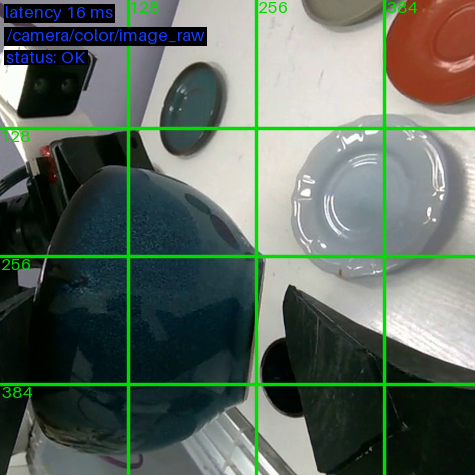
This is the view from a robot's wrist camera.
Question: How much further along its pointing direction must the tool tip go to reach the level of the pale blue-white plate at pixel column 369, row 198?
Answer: about 19.5 centimetres

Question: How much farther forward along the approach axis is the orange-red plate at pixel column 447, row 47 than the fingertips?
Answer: about 25.9 centimetres

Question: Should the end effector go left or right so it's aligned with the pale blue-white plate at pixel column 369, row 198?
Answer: right

